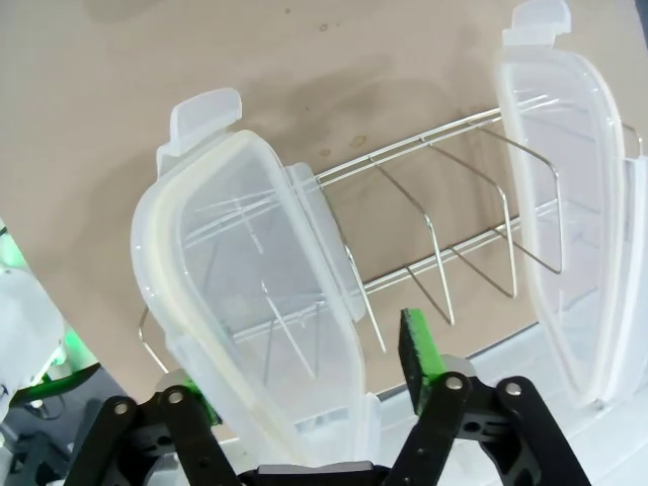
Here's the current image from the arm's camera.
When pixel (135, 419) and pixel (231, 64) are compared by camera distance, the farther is pixel (231, 64).
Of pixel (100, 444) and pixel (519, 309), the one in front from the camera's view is pixel (100, 444).
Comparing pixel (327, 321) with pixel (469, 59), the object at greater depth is pixel (327, 321).
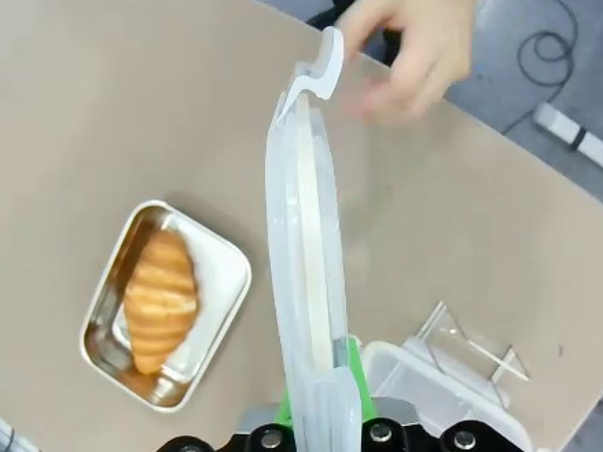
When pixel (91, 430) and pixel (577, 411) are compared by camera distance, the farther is pixel (91, 430).
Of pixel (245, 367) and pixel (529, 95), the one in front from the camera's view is pixel (245, 367).
